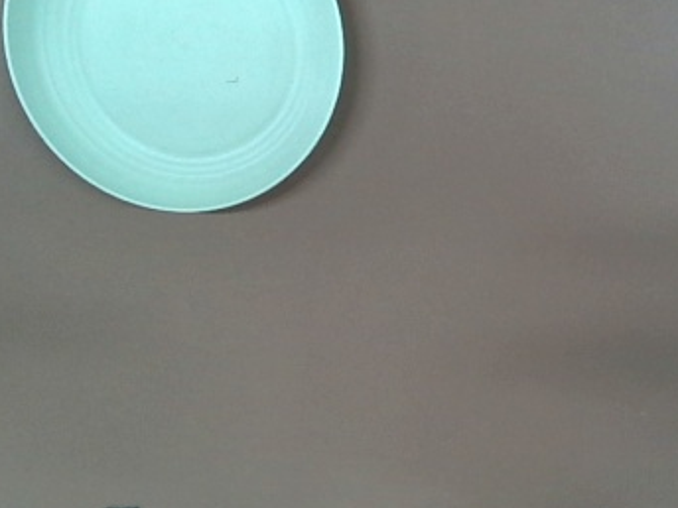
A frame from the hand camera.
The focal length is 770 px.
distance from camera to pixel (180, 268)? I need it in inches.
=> approximately 23.0 in
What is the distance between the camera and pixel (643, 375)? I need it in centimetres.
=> approximately 55.5 cm
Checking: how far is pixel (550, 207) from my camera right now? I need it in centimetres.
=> approximately 53.8 cm
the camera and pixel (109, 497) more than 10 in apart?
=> yes
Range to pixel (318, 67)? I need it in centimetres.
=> approximately 52.7 cm
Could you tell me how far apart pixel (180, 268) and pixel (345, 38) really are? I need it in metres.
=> approximately 0.208 m
